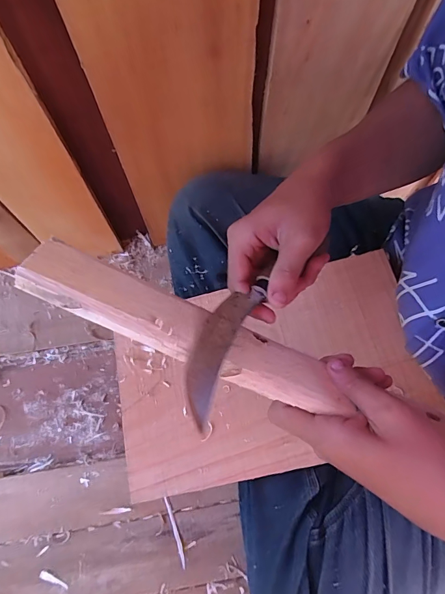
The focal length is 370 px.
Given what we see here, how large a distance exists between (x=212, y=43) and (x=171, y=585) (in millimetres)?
647

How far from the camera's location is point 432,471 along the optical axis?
23.2 cm

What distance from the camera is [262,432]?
0.380 metres

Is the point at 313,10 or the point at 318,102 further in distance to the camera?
the point at 318,102

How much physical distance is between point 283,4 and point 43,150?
285 mm

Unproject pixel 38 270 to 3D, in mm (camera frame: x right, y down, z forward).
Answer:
(-115, -16, 232)

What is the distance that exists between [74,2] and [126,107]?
0.335 ft

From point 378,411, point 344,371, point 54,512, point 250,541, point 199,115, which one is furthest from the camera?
point 54,512

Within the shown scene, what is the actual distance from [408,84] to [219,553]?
61.6 cm

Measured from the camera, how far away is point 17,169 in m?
0.433

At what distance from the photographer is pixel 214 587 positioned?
19.88 inches

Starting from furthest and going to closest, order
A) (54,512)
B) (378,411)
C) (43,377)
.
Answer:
(43,377) → (54,512) → (378,411)

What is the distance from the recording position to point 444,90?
343 millimetres

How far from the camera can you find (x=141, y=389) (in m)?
0.420

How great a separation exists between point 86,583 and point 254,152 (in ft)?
2.032

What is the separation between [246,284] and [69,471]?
449 mm

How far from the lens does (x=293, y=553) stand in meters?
0.330

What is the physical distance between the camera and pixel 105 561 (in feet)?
1.694

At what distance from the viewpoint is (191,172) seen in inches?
19.03

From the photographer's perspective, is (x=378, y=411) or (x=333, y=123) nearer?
(x=378, y=411)

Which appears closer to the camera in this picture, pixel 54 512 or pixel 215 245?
pixel 215 245

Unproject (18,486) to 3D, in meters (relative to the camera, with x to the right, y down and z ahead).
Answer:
(-0.297, 0.277, 0.544)

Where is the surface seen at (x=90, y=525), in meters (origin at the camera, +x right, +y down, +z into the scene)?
(-0.187, 0.324, 0.530)
